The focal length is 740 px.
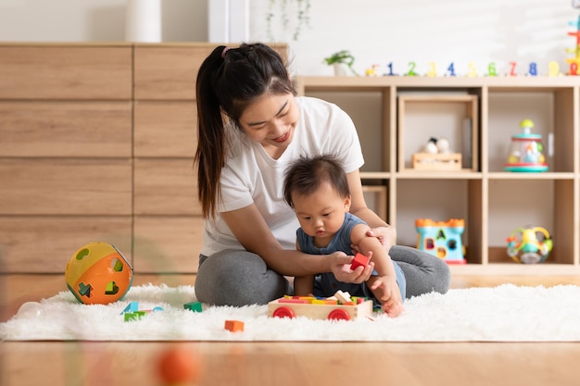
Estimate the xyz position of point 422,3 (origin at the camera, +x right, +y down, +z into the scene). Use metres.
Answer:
(0.67, -0.95, 3.71)

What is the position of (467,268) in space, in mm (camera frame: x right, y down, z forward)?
(808, 346, 3367)

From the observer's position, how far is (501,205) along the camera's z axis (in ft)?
12.4

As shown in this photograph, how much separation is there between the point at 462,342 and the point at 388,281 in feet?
0.94

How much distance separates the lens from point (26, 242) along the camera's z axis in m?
3.31

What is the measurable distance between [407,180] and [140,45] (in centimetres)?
148

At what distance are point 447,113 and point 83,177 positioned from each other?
5.81ft

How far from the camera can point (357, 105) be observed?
375cm

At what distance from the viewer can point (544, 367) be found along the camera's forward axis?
1.23 m

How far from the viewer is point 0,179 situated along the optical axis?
131 inches

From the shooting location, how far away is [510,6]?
3.71 metres

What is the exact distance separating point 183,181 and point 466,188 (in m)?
1.44

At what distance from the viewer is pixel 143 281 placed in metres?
2.81

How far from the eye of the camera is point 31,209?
3.32m

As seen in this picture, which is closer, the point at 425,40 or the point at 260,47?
the point at 260,47

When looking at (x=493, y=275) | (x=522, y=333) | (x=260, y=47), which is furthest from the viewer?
(x=493, y=275)

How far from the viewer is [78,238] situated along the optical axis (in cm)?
329

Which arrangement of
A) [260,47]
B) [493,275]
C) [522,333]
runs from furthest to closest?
[493,275] > [260,47] > [522,333]

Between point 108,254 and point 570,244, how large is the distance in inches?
91.8

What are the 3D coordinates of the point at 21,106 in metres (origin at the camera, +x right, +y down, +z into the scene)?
(-1.21, -0.39, 3.33)

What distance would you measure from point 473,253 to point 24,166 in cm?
214

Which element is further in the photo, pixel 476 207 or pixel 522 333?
pixel 476 207

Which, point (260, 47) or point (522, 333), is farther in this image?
point (260, 47)
